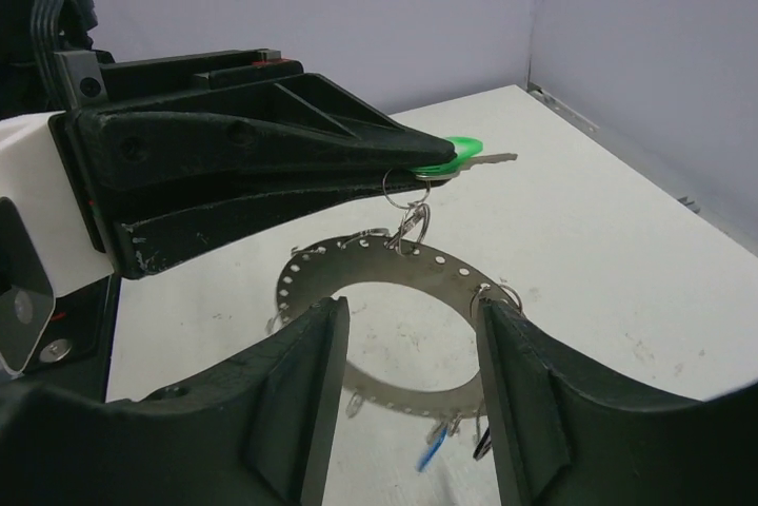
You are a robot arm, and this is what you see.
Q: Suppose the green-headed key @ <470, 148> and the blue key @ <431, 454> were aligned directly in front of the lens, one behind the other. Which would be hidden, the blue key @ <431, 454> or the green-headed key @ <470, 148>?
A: the blue key
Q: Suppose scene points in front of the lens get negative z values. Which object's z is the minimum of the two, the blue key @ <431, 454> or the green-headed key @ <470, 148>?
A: the blue key
